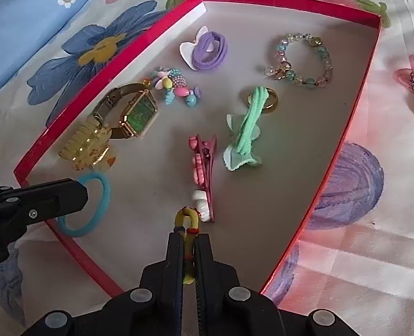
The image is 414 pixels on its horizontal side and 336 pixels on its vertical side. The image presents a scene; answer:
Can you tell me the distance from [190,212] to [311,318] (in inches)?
3.01

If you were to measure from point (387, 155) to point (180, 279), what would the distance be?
0.480 feet

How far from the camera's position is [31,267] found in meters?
0.159

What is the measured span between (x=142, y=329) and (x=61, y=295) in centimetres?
11.2

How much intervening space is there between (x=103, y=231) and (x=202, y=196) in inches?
2.97

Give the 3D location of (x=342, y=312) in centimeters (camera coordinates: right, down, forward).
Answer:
(6.7, 6.9, 10.8)

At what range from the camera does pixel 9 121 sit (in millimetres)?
337

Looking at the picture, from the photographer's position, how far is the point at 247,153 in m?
0.159

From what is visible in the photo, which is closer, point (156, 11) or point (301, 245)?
point (301, 245)

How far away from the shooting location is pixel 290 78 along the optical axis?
0.200m

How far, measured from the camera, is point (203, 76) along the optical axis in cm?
23.0

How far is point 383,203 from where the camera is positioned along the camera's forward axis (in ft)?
0.434

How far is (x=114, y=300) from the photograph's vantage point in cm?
7.4

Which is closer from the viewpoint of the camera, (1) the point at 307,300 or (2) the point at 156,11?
(1) the point at 307,300

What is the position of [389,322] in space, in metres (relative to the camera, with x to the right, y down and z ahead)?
(0.091, 0.073, 0.096)

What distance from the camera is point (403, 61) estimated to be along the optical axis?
0.665 ft

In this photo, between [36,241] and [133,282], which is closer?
[133,282]

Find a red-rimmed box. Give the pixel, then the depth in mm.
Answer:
(298, 139), 170 mm
